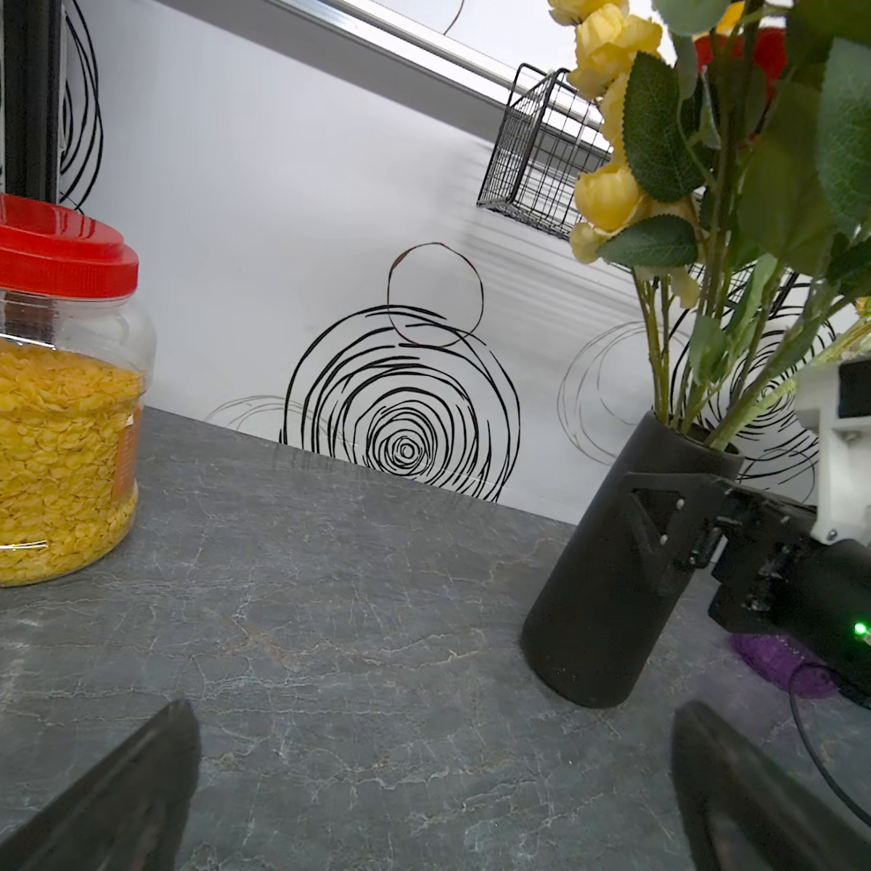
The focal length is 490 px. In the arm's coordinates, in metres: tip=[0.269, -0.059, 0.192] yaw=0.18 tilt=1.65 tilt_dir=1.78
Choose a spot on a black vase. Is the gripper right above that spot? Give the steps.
Black vase: at (612, 572)
Where the gripper would land: below the picture
Offset right in the picture ~ 0.162 m
Offset up in the picture ~ 0.221 m
Picture right, in the arm's axes = (cos(yaw), sin(yaw)) = (cos(0.18), sin(0.18)) = (0.984, 0.179)
Picture up, in the arm's axes = (-sin(yaw), cos(yaw)) = (-0.179, 0.984)
Move = offset right * picture right + offset up * picture up = 0.162 * (0.984, 0.179) + 0.221 * (-0.179, 0.984) = (0.120, 0.246) m
Target = tip + move = (0.269, -0.059) + (0.120, 0.246) = (0.389, 0.187) m
Length of the move = sqrt(0.120**2 + 0.246**2) = 0.274 m
Lined up (within 0.02 m)? 0.274 >= 0.02, so no
